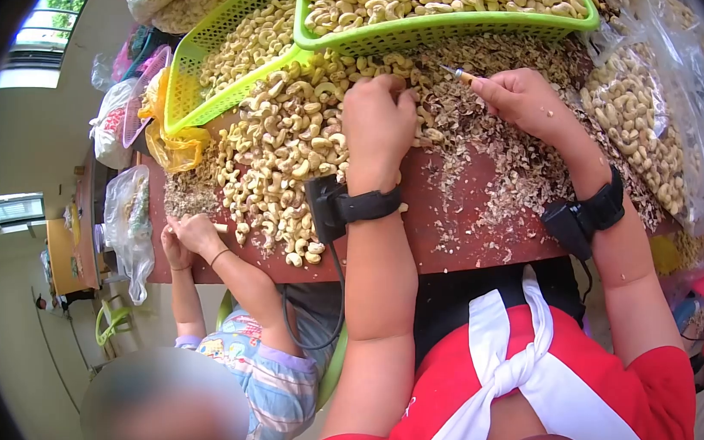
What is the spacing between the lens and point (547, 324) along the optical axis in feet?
0.580

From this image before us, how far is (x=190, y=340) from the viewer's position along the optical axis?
0.442 m

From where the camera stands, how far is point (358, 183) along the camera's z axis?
241 mm

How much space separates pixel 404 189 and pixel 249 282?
0.820ft

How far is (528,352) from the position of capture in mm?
157

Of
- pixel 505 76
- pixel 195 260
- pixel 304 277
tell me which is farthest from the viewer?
pixel 195 260

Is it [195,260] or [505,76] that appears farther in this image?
[195,260]

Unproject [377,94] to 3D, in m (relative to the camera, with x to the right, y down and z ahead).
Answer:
(0.022, -0.116, 0.222)

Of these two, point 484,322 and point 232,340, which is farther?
point 232,340

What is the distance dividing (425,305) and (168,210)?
0.557 m

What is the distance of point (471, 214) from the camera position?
0.889 feet

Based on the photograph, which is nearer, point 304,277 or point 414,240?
point 414,240

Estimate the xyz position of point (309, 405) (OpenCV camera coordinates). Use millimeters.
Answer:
(-74, 296, 345)

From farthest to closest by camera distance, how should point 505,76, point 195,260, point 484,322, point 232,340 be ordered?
point 195,260 > point 232,340 > point 484,322 > point 505,76

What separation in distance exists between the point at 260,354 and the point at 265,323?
55 millimetres

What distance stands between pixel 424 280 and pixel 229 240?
1.054ft

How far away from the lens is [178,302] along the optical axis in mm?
445

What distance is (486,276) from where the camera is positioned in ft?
1.107

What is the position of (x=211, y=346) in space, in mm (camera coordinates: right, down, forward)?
(-274, 236, 411)

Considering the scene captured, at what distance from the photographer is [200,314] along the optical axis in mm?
481

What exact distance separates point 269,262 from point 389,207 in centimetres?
23.4

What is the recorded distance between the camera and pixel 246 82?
0.292 m

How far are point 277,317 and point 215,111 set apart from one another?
36.8 centimetres
